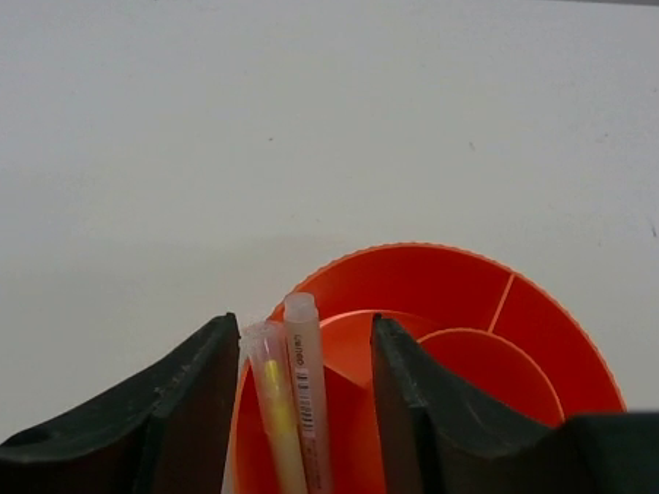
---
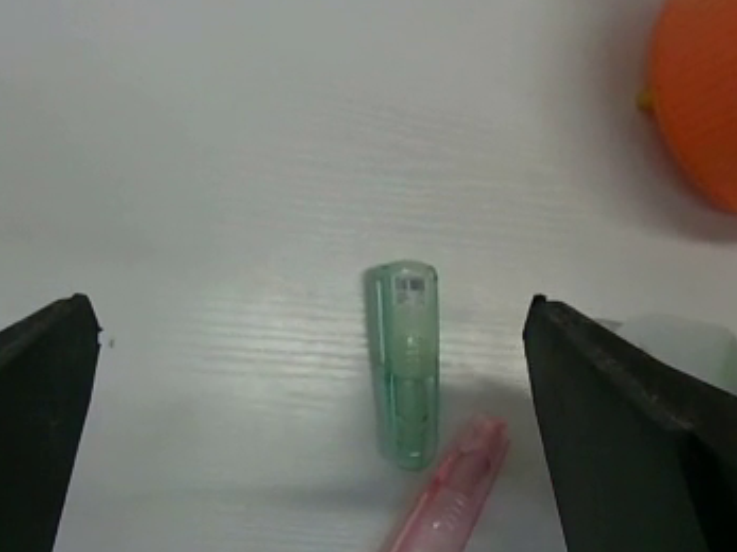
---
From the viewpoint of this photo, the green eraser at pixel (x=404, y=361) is 343mm away.
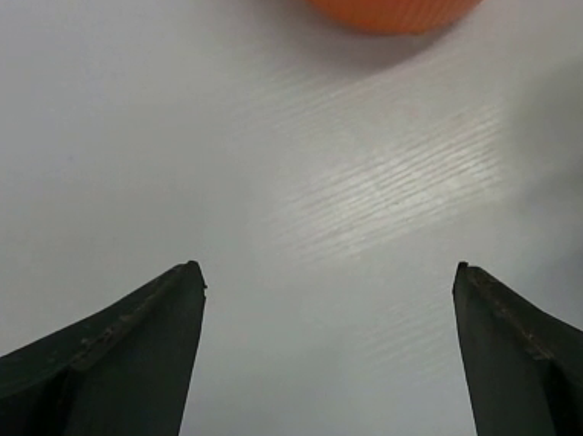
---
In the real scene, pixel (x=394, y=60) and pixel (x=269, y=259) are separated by 134mm, point to point.
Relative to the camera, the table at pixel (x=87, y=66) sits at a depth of 329mm.
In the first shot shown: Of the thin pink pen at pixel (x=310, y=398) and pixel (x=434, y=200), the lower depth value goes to the thin pink pen at pixel (x=310, y=398).
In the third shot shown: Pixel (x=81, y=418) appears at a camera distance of 88mm.
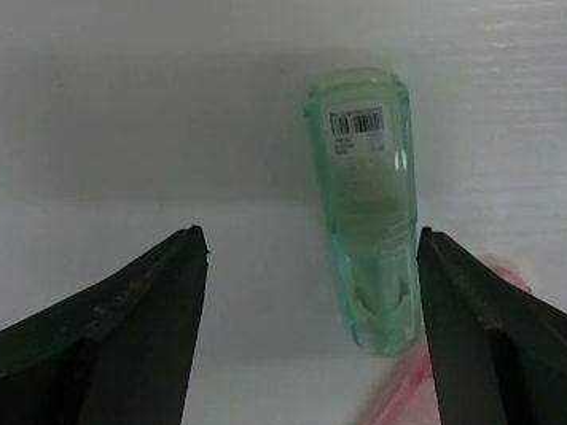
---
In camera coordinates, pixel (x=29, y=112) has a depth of 174mm.
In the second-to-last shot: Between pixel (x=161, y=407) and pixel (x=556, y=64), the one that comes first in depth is pixel (x=161, y=407).
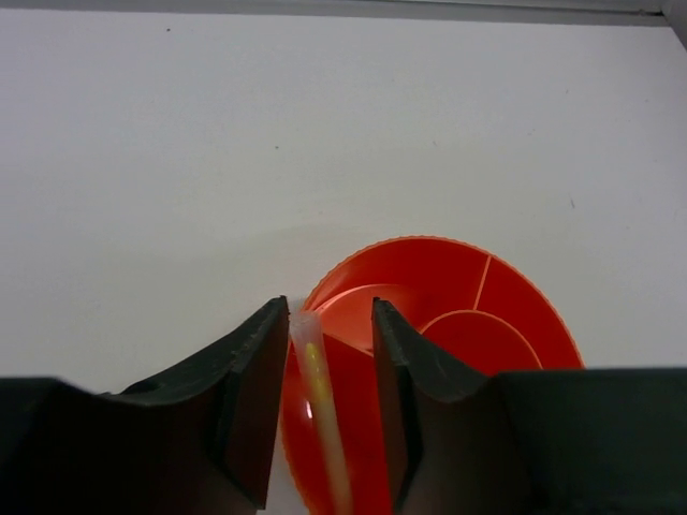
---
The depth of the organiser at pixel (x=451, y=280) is 221mm.
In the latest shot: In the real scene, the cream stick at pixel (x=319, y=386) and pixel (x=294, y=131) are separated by 223mm, point to point.
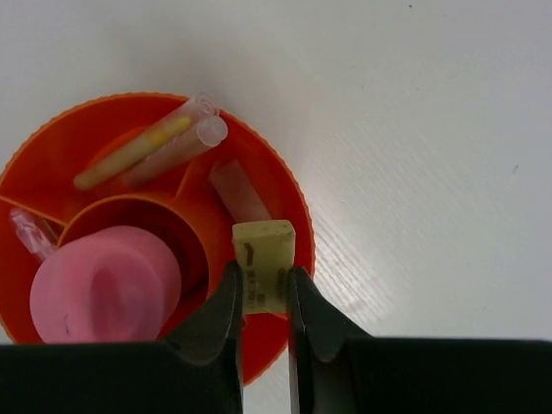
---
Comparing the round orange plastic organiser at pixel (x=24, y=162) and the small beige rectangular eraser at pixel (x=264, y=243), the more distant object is the round orange plastic organiser.
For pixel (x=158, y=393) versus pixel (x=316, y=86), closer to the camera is pixel (x=158, y=393).
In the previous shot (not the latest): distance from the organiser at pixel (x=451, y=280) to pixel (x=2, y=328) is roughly 249mm
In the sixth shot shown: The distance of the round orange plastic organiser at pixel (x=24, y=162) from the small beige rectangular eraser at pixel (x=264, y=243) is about 121mm.
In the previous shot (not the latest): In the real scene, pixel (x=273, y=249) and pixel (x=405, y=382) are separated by 220mm, point to point.
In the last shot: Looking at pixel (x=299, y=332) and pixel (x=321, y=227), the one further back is pixel (x=321, y=227).
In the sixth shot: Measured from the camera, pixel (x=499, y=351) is 33mm away.
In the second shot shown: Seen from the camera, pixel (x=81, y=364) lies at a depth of 144mm.
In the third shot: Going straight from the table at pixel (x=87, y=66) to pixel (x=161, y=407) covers 252mm.
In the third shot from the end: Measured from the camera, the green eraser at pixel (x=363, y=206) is 163mm away.
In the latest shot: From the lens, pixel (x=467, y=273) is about 277mm away.
